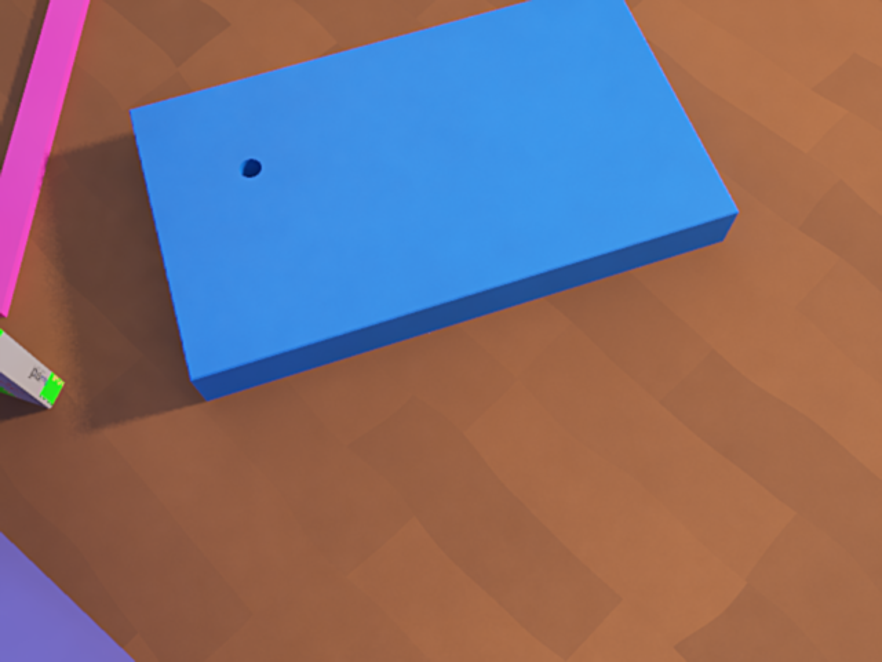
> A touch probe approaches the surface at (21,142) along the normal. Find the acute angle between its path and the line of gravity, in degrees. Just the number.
0
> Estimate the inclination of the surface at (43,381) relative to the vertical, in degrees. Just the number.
0
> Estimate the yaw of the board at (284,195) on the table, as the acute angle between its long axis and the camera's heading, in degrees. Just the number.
75
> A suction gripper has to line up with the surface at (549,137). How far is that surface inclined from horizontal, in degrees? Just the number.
0
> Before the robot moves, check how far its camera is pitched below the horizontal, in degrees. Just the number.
66
